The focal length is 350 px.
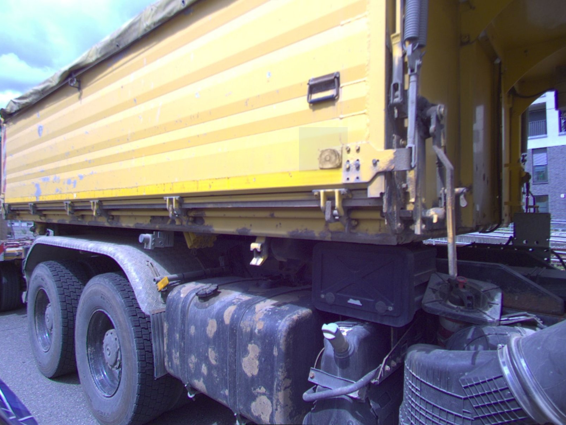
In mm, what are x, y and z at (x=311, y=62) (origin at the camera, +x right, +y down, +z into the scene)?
(90, -462, 1122)

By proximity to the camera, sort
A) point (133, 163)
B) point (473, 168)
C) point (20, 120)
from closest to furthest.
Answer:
point (473, 168) < point (133, 163) < point (20, 120)

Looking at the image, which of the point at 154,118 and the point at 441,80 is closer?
the point at 441,80

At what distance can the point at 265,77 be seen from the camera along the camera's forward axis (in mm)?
1381

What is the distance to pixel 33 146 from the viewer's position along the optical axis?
10.4ft

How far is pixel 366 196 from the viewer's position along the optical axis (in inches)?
46.3

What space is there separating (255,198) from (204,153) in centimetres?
60

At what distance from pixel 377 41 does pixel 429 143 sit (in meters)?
0.45

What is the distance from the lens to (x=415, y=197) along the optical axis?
1055 millimetres

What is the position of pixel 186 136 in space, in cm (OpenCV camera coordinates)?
(-53, -40, 191)

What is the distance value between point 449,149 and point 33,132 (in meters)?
3.47

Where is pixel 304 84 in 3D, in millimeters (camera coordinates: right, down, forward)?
(79, -458, 1302)

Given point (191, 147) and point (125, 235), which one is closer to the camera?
point (191, 147)

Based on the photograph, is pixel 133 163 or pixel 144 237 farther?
pixel 144 237

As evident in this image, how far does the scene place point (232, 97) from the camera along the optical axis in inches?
58.8

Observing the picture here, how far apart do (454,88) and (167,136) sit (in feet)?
4.85

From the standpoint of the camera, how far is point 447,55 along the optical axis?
1.26 meters

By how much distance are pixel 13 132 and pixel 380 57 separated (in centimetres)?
407

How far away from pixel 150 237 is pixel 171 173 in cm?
103

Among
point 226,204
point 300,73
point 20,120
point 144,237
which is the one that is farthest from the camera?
point 20,120

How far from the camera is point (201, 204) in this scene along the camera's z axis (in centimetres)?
156

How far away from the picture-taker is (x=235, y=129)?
72.6 inches

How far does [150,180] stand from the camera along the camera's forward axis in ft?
6.31
